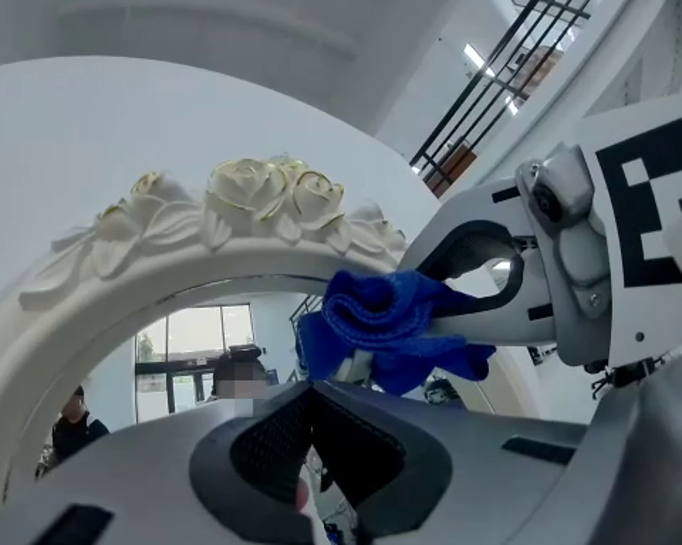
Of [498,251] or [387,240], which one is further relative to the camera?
[387,240]

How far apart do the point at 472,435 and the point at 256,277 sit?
0.496 ft

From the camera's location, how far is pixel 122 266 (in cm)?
7.5

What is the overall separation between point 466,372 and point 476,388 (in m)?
0.12

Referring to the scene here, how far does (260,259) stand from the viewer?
137mm

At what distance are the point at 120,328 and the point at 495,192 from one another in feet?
0.77

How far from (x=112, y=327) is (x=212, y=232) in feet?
0.27

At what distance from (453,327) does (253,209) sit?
5.63 inches

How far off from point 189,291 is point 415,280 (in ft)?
0.47

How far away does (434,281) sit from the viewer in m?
0.14

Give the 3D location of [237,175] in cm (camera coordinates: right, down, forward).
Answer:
(-6.4, -6.3, 12.0)

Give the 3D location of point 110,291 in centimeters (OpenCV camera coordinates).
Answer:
(-11.3, 0.9, 7.1)

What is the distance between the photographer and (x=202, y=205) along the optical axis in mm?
109

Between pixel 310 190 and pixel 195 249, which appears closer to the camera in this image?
pixel 195 249

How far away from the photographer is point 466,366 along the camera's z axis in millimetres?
129

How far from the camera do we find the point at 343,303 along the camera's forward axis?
12.7 centimetres

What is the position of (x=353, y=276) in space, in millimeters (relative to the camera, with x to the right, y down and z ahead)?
(7, 2, 130)

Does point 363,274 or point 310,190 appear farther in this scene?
point 363,274

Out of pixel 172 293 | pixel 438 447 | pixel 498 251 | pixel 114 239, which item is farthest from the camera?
pixel 498 251

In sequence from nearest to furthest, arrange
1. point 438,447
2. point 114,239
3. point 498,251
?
point 438,447
point 114,239
point 498,251

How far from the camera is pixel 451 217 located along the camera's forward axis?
0.13 meters

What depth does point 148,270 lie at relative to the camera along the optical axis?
0.09 m

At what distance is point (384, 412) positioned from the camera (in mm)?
68
